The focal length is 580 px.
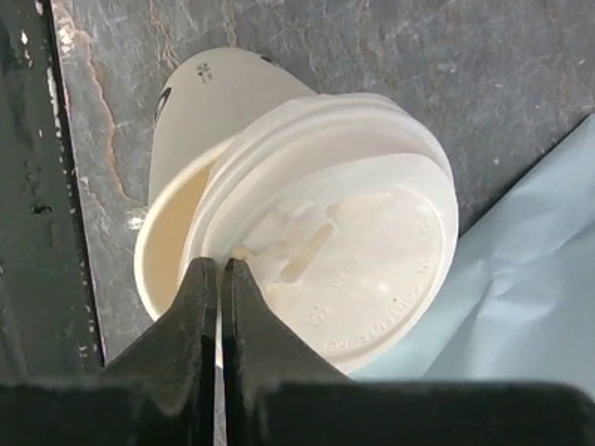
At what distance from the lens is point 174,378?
75 millimetres

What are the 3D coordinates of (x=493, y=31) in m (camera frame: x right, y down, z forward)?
(0.091, -0.090, 0.280)

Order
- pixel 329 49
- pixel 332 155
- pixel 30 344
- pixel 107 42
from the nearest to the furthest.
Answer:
pixel 332 155
pixel 107 42
pixel 329 49
pixel 30 344

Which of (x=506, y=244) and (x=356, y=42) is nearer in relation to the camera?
(x=356, y=42)

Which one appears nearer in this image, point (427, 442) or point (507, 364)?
point (427, 442)

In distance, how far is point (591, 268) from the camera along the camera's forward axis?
27.6cm

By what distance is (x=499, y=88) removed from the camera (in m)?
0.299

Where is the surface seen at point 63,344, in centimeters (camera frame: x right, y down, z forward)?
(-12.9, 6.7, 31.1)

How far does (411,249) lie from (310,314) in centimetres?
3.4

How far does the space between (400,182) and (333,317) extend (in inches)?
1.85

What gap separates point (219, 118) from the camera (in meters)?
0.174

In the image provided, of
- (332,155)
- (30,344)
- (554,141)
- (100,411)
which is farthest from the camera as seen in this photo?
(554,141)

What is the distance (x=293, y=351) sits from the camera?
0.089 metres

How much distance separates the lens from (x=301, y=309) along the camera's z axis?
0.547 feet

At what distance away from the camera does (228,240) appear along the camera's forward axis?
140 millimetres

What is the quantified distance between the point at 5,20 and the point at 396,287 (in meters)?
0.178

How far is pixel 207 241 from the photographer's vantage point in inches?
5.59

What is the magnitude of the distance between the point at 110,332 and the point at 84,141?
117 mm

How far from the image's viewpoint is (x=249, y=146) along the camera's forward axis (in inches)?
5.57

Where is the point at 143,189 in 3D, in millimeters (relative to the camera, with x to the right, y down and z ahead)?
(-74, -16, 274)

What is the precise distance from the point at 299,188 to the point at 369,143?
0.80 inches

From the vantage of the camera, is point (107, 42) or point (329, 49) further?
point (329, 49)

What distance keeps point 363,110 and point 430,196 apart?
3.1cm
